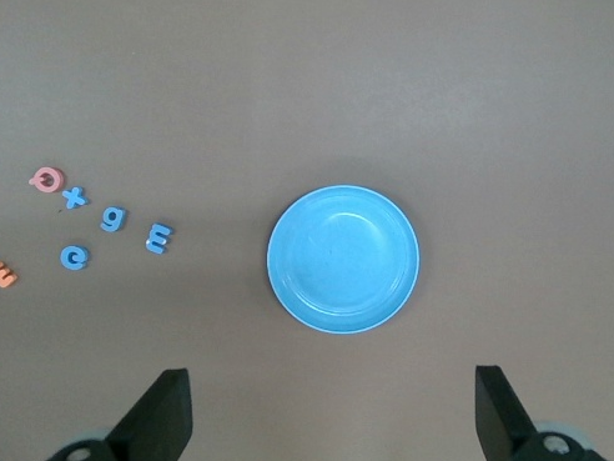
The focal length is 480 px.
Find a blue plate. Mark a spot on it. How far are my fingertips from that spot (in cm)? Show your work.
Where the fingertips would meet: at (332, 375), depth ≈ 16.4 cm
Blue plate: at (343, 254), depth ≈ 64.7 cm
Ahead = object depth − fingertip depth = 64.7 − 16.4 = 48.3 cm
Right of the fingertips ≈ -1.7 cm
Down from the fingertips ≈ 1.3 cm
Total distance = √(ahead² + right² + down²) = √(48.3² + (-1.7)² + 1.3²) = 48.3 cm
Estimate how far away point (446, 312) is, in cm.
66.8
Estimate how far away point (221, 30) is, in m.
0.613
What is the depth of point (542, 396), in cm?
68.8
